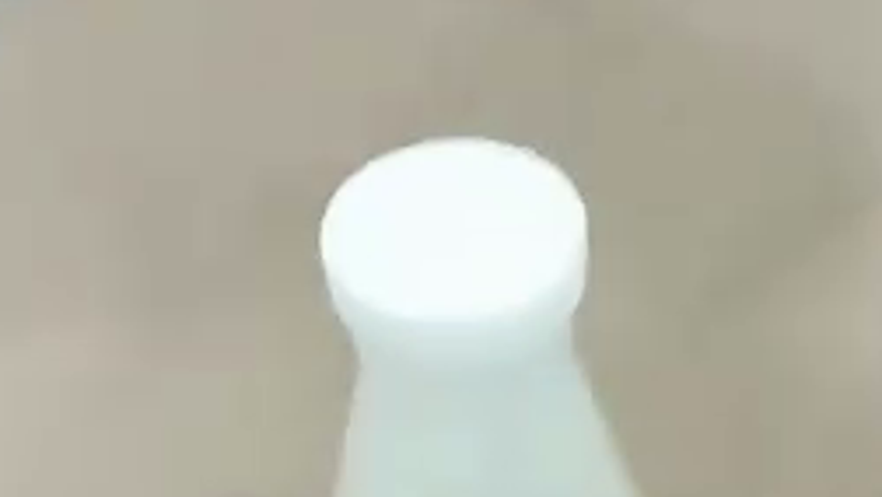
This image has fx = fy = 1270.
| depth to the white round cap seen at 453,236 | 23.6 cm |
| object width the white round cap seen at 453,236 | 5.0 cm |
